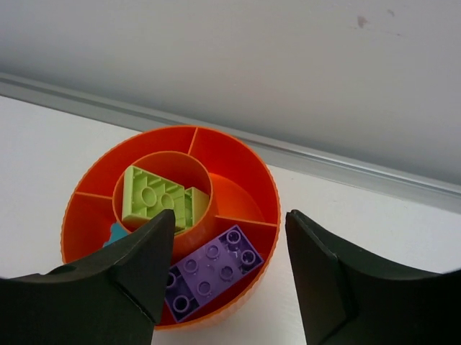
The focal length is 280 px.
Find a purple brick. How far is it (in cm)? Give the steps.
Location: (212, 272)
Endpoints: (166, 303), (250, 241)
Span in pixels = √((250 - 166)² + (303 - 241)²) = 104 px
Actual span ≈ 6.2 cm
Depth = focal length · actual span / span in pixels = 280 · 6.2 / 104 = 16.7 cm
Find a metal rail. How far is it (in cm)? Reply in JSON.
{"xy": [346, 169], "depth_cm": 34.2}
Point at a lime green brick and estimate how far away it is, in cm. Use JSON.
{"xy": [155, 198], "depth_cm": 18.0}
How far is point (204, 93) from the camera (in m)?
0.353
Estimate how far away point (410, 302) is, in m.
0.049
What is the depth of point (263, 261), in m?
0.178
